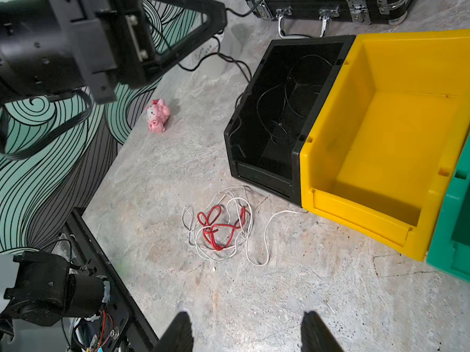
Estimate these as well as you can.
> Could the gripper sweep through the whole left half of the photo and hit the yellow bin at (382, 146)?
no
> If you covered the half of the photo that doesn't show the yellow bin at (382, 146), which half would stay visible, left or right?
right
